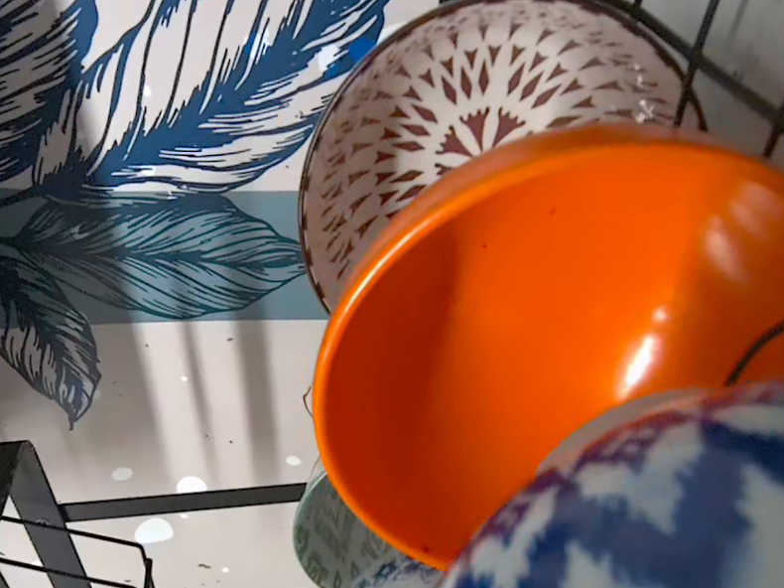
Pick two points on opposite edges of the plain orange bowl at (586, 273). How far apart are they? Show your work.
Actual size ≈ 9.7 cm
Opposite edges: (320, 452), (763, 164)
Apparent size = sqrt((763 - 320)^2 + (452 - 164)^2) = 528 px
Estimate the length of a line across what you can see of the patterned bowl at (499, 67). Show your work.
Actual size ≈ 9.3 cm
Opposite edges: (300, 202), (635, 20)
Apparent size = sqrt((635 - 300)^2 + (202 - 20)^2) = 381 px
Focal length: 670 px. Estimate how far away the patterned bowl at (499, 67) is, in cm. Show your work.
Distance from the camera = focal length * actual size / apparent size = 670 * 9.3 / 381 = 16.4 cm
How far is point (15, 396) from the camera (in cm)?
43.9
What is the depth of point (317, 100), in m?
0.340
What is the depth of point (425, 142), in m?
0.179
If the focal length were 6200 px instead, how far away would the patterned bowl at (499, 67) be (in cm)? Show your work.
Distance from the camera = focal length * actual size / apparent size = 6200 * 9.3 / 381 = 151.3 cm
